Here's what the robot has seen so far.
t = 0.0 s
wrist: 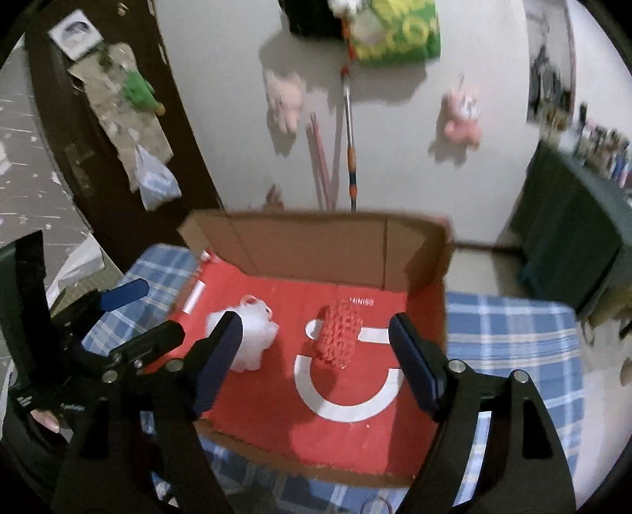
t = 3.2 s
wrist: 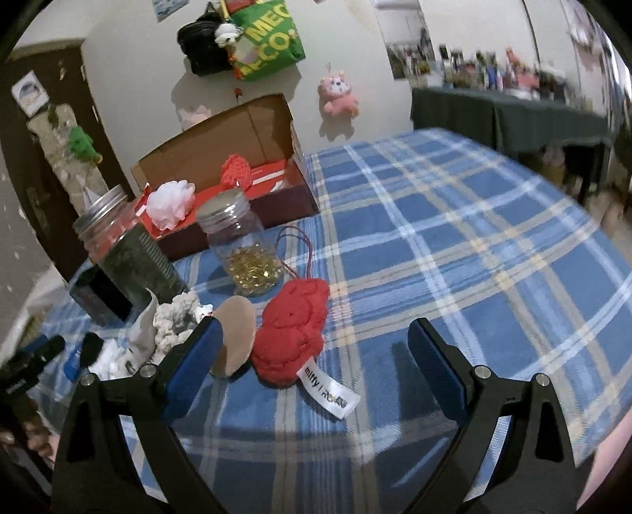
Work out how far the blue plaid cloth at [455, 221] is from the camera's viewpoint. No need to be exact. 19 cm or so.
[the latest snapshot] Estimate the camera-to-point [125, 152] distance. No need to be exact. Somewhere near 114 cm.
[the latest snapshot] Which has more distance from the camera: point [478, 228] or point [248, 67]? My answer is point [248, 67].
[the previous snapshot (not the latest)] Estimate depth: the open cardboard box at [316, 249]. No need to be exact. That's 33 cm.
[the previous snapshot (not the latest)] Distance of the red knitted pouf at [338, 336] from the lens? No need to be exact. It's roughly 27 cm from the lens.
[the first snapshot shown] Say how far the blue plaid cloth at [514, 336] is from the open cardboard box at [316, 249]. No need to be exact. roughly 32 cm
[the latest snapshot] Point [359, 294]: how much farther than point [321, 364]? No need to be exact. Looks like 3 cm.
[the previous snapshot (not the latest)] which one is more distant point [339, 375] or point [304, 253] My answer is point [304, 253].
